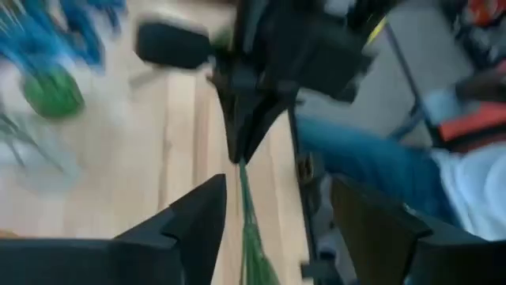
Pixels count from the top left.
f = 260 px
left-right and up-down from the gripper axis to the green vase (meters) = 0.285 left / 0.006 up
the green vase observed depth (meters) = 0.341
